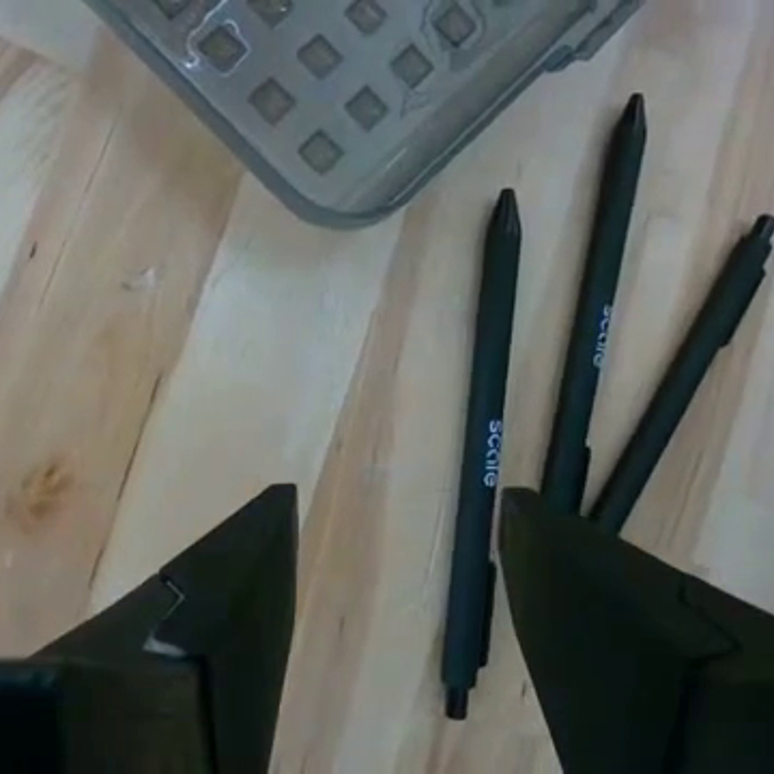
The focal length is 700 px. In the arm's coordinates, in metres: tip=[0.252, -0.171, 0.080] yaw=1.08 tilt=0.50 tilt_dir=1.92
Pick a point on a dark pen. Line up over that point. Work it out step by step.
Dark pen: pixel (471, 566)
Spot straight below the gripper: (277, 473)
Gap right in the picture ~ 0.054 m
Gap up in the picture ~ -0.027 m
Picture right, in the arm's axes = (cos(yaw), sin(yaw)) = (cos(1.08), sin(1.08)) = (0.471, 0.882)
Picture up, in the arm's axes = (-sin(yaw), cos(yaw)) = (-0.882, 0.471)
Move = gap right * picture right + gap up * picture up = 0.054 * (0.471, 0.882) + (-0.027) * (-0.882, 0.471) = (0.049, 0.035) m
Target = tip + move = (0.252, -0.171) + (0.049, 0.035) = (0.301, -0.136) m
Length of the move = sqrt(0.049**2 + 0.035**2) = 0.060 m
Lined up to begin with (within 0.02 m)? 0.060 >= 0.02, so no
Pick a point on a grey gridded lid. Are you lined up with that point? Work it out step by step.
Grey gridded lid: pixel (347, 87)
Spot straight below the gripper: (277, 473)
Gap right in the picture ~ 0.016 m
Gap up in the picture ~ 0.099 m
Picture right, in the arm's axes = (cos(yaw), sin(yaw)) = (cos(1.08), sin(1.08)) = (0.471, 0.882)
Picture up, in the arm's axes = (-sin(yaw), cos(yaw)) = (-0.882, 0.471)
Move = gap right * picture right + gap up * picture up = 0.016 * (0.471, 0.882) + 0.099 * (-0.882, 0.471) = (-0.080, 0.061) m
Target = tip + move = (0.252, -0.171) + (-0.080, 0.061) = (0.172, -0.110) m
Length of the move = sqrt((-0.080)**2 + 0.061**2) = 0.101 m
Lined up (within 0.02 m)? 0.101 >= 0.02, so no
